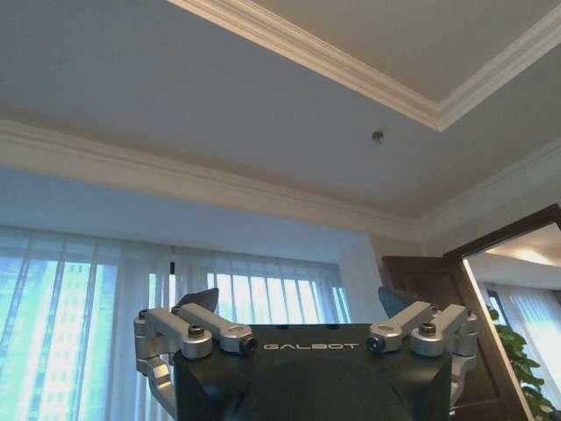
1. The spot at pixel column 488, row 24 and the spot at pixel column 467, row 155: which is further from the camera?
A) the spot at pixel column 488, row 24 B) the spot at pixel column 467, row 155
B)
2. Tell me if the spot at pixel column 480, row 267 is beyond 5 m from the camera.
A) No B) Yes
A)
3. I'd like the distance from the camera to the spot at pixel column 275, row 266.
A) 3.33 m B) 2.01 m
A)
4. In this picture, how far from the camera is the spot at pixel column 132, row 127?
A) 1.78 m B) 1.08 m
A)
